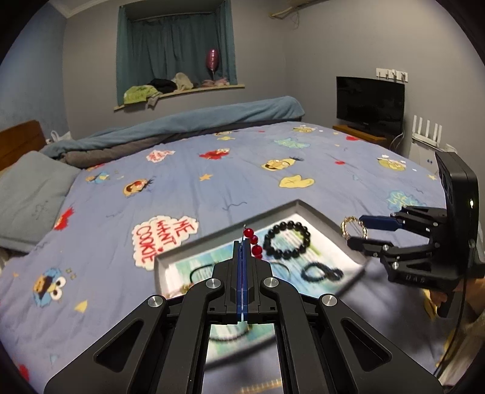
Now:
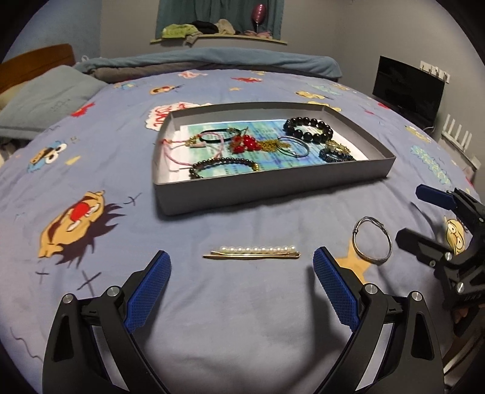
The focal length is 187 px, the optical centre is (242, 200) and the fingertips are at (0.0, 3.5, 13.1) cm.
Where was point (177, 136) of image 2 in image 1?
[170, 280]
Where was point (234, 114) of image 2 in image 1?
[216, 241]
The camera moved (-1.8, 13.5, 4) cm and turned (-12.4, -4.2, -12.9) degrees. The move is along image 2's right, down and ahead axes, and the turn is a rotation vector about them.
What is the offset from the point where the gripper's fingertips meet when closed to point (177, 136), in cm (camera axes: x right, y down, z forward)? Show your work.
Match in image 1: (170, 280)
Lens distortion: too large to triangulate
Depth ~ 25.6 cm
Right of the camera ~ -9.7 cm
Down from the camera ~ -9.5 cm
Offset = (right, down, depth) - fingertips = (-9.7, -9.5, 25.6) - (0.0, 3.5, 13.1) = (-9.7, -13.0, 12.5) cm
Would the fingertips close on that exact spot? no
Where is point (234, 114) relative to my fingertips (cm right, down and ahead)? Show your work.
Match in image 1: (216, 241)
Lens distortion: too large to triangulate
Depth ~ 28.7 cm
Right of the camera ~ -1.4 cm
Down from the camera ~ -14.3 cm
Offset = (right, down, depth) - fingertips = (-1.4, -14.3, 28.7) - (0.0, 3.5, 13.1) = (-1.4, -17.8, 15.6) cm
Would the fingertips close on that exact spot? no
